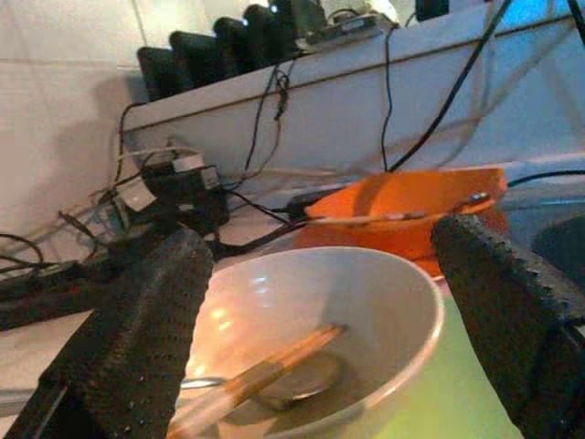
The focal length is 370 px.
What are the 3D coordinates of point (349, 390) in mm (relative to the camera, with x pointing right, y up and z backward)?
(28, -86, -183)

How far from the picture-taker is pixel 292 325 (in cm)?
23.1

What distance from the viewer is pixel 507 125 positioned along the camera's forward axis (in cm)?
44.7

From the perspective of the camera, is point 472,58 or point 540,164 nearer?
point 472,58

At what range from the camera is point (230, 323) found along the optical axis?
0.759ft

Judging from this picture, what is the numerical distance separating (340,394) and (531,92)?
0.42 m

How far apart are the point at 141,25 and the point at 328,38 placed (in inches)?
20.07

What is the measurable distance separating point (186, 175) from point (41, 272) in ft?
0.76

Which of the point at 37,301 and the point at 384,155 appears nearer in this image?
the point at 37,301

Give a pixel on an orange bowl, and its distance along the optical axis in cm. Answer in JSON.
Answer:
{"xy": [410, 204], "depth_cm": 41.3}

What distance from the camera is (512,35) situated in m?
0.41

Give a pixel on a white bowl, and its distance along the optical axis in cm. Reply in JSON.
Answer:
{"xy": [310, 320], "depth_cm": 23.0}

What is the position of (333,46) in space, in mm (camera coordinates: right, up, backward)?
(50, 220, -473)

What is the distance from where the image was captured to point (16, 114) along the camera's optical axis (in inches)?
21.59

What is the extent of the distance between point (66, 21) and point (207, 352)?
0.68 m

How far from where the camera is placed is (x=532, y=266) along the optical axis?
0.07 metres

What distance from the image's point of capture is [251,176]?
617 millimetres

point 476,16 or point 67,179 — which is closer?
point 476,16

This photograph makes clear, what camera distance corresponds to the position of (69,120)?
615mm
